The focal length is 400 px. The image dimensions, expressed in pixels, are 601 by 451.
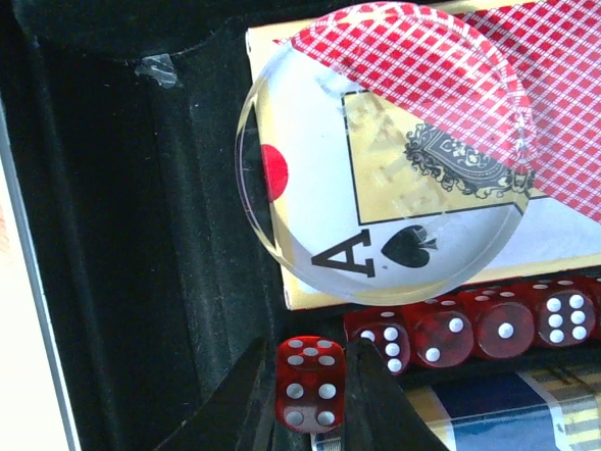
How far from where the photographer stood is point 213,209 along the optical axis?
114mm

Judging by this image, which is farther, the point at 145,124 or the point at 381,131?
the point at 145,124

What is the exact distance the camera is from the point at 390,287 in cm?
8.8

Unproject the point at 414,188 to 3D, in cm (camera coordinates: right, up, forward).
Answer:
(2.5, 0.8, 8.6)

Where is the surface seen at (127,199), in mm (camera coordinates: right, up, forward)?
(-46, 7, 106)

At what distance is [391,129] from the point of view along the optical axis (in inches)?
3.33

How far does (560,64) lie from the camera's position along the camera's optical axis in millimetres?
86

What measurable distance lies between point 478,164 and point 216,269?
7.4 cm

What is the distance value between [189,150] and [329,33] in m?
0.052

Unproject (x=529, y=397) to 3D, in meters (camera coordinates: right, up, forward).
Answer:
(0.057, -0.043, 0.099)

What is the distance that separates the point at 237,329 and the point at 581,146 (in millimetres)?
99

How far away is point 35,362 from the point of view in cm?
12.5

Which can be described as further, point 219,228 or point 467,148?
point 219,228

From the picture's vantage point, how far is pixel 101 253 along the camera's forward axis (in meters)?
0.099

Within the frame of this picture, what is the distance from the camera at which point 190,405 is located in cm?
11.9

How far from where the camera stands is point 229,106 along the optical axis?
3.99 inches

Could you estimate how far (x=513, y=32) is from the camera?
86 millimetres

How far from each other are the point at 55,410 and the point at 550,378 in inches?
4.82

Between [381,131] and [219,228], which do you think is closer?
[381,131]

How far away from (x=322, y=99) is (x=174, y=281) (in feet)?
0.220
